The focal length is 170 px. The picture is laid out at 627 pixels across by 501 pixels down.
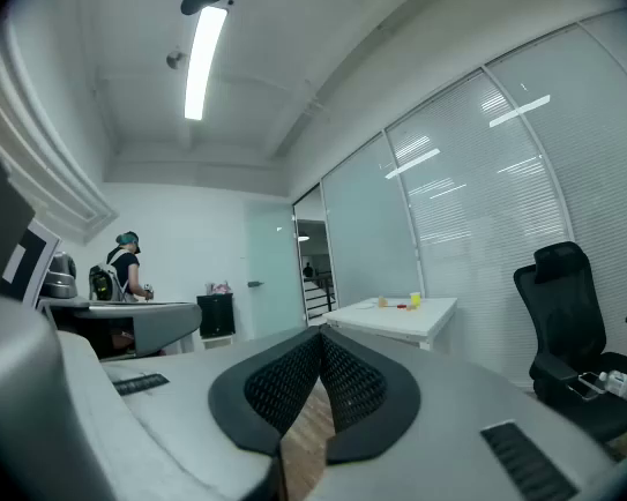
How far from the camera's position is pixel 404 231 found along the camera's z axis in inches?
56.18

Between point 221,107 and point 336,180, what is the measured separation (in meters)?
2.117

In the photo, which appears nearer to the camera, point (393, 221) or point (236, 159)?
point (393, 221)

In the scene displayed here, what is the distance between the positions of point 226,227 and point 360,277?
2087 mm

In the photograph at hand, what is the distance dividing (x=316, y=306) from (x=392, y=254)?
236.5cm

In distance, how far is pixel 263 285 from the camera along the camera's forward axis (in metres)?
2.716

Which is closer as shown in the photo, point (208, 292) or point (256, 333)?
point (208, 292)

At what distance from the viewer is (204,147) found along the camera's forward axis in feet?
8.353

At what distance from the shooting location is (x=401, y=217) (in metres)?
1.445

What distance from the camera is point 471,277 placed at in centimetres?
98.8

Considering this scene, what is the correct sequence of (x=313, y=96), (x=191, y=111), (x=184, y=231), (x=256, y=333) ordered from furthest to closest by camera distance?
(x=256, y=333) → (x=184, y=231) → (x=313, y=96) → (x=191, y=111)

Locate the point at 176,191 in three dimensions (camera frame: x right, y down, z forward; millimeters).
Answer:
(-2128, -869, 2205)

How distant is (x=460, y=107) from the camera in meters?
0.856

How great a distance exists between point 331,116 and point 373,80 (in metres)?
0.808

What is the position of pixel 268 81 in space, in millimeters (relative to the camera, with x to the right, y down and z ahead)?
(-594, -2066, 1557)

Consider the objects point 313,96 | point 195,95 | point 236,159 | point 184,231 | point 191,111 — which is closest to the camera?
point 195,95

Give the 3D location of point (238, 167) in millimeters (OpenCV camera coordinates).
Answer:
(-1394, -1488, 2852)

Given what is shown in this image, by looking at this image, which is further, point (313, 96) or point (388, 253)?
point (313, 96)

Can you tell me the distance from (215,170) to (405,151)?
2910mm

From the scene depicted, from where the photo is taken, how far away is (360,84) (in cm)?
163.2

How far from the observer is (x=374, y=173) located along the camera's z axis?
5.412 ft

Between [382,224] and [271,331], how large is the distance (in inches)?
90.92

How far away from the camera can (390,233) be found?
1551 millimetres
